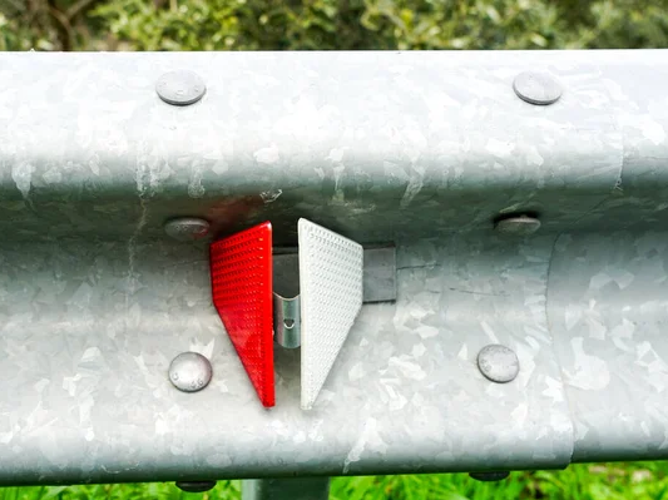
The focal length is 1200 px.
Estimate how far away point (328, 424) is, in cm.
87.0
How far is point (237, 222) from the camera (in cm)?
87.7
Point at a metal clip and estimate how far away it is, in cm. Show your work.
Location: (287, 321)
Opposite edges: (285, 297), (290, 347)
Size in pixels = sqrt((290 - 285)^2 + (347 - 297)^2) = 50 px
True size: about 3.6 cm
Distance = focal length * true size / size in pixels = 1200 * 3.6 / 50 = 86.4 cm
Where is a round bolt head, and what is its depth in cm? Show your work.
Location: (537, 88)
Opposite edges: (513, 83), (560, 93)
Size in pixels = sqrt((560 - 513)^2 + (93 - 83)^2) = 48 px
True size: about 3.6 cm
Distance = focal length * true size / size in pixels = 1200 * 3.6 / 48 = 90.0 cm
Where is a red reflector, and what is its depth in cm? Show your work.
Location: (247, 301)
Opposite edges: (237, 233), (265, 406)
Size in pixels = sqrt((265 - 237)^2 + (406 - 233)^2) = 175 px
True size: about 12.5 cm
Distance = focal length * true size / size in pixels = 1200 * 12.5 / 175 = 85.7 cm
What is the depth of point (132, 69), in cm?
85.6
